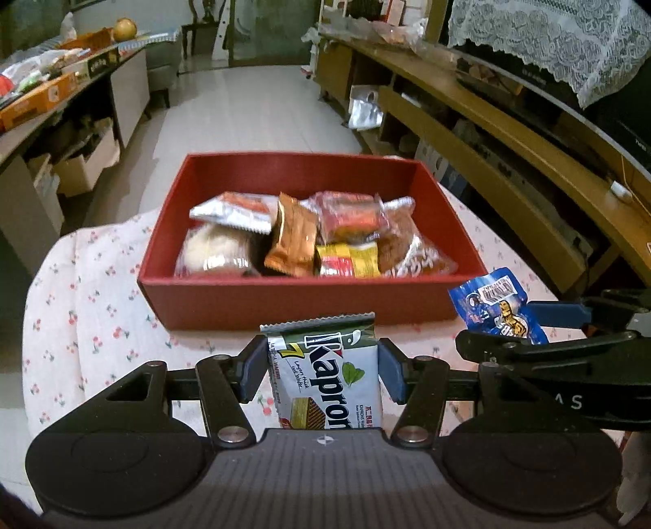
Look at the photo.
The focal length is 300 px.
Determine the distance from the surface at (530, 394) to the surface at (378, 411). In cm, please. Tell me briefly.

distance from the surface at (530, 394) to the surface at (378, 411) is roughly 8.7 cm

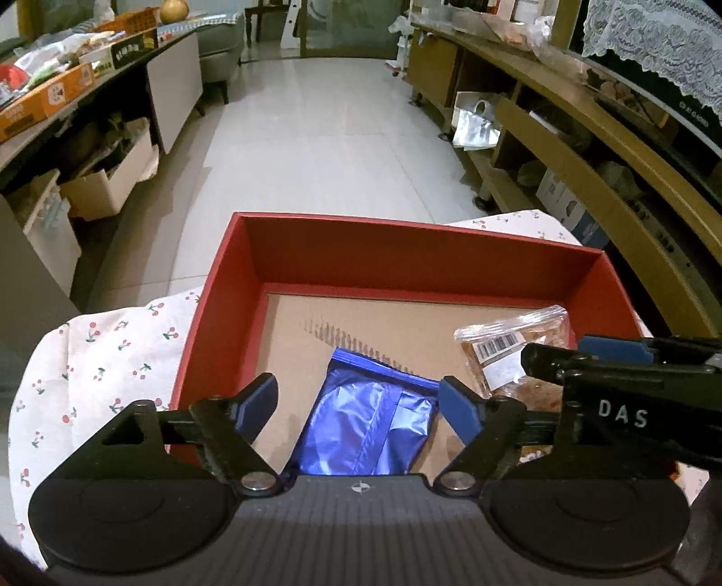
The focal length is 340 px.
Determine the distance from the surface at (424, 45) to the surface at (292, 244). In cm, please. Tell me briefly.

distance from the surface at (424, 45) to the surface at (292, 244) is roughly 125.8 cm

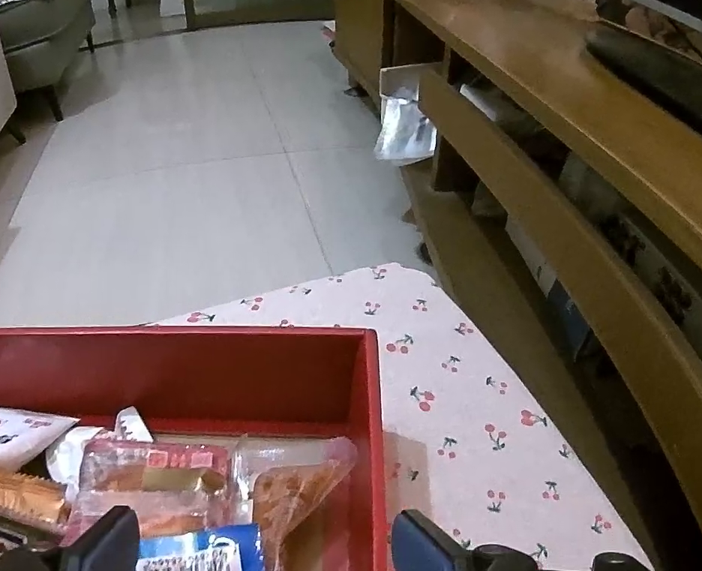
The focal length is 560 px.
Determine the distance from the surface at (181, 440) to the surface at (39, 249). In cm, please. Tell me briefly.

distance from the surface at (181, 440) to the surface at (39, 249) is roughly 80.7 cm

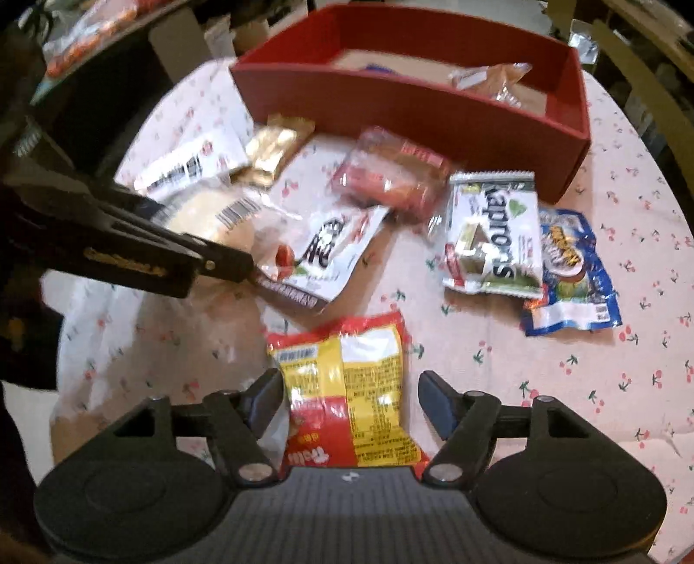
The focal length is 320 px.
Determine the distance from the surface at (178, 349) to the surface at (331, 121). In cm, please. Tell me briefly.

distance from the surface at (178, 349) to the surface at (331, 121) is roughly 21.0 cm

